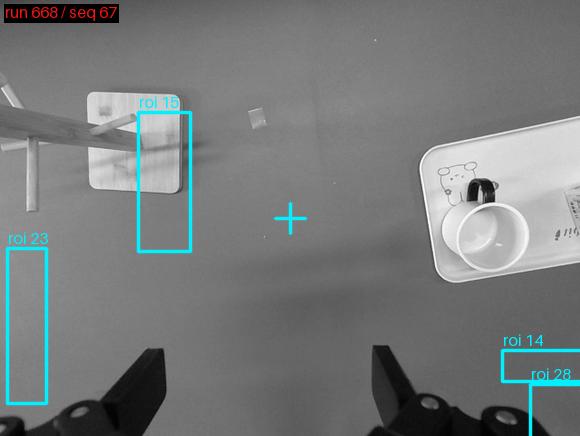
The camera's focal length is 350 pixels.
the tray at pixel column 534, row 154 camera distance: 53.7 centimetres.
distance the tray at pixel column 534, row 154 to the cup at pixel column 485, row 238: 14.6 centimetres.
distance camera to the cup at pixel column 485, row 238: 55.9 centimetres.
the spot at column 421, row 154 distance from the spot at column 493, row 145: 10.9 centimetres.
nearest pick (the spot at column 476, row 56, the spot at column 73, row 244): The spot at column 476, row 56.
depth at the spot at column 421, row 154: 55.3 centimetres.
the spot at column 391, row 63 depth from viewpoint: 54.0 centimetres.
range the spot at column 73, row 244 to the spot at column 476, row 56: 74.3 centimetres.
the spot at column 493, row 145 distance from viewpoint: 54.1 centimetres.
